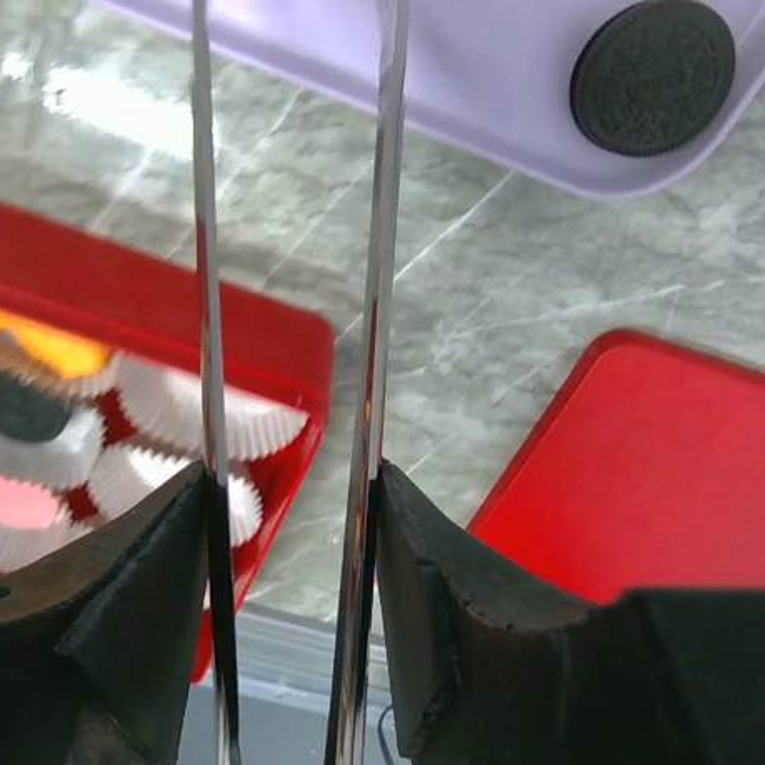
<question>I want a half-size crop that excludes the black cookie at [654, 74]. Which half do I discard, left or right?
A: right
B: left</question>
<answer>A</answer>
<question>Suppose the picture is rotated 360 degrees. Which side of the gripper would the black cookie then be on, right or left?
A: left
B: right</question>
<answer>B</answer>
